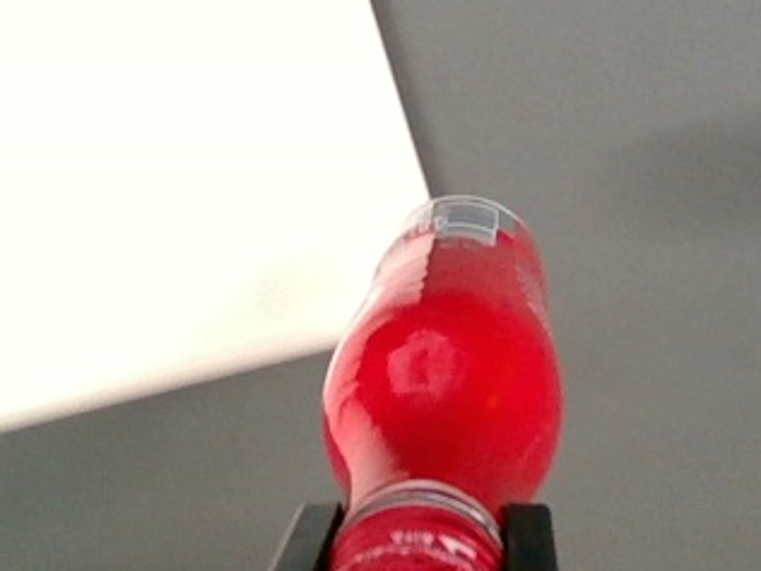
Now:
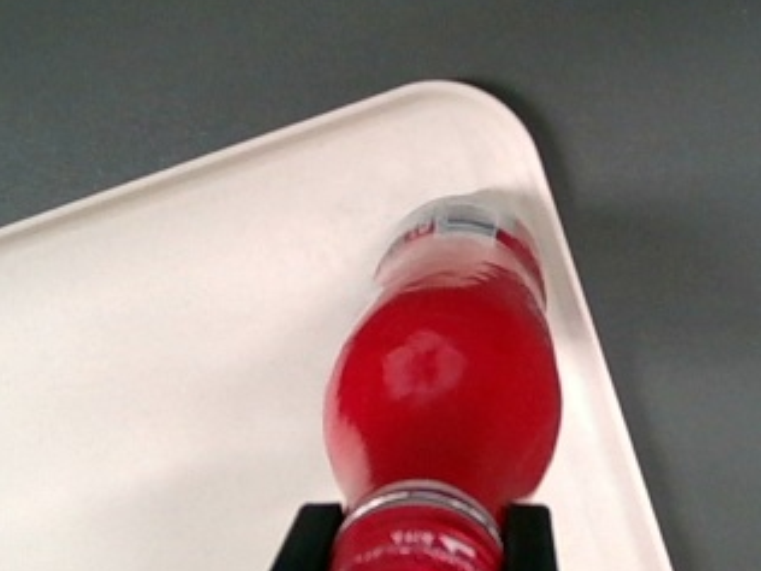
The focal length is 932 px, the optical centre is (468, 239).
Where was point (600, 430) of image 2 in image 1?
[362, 56]
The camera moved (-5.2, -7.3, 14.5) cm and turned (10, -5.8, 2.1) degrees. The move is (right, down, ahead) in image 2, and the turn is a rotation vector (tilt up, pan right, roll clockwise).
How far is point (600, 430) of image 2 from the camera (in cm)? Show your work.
Match in image 1: (362, 56)
Lens distortion: small
Corrected for the turn = (362, 56) rotated by (-10, 5.8, -2.1) degrees = (455, 224)
Shift in y = 224 − 430 = -206 px
Pixels from centre = 224 − 239 = -15 px
Depth = (focal length × move down − pixels from centre × move ahead) ÷ shift = (932 × (-7.3) − (-15) × 14.5) ÷ (-206) = (-6803.6 − (-217.5)) ÷ (-206) = -6586.1 ÷ (-206) = 32.0 cm
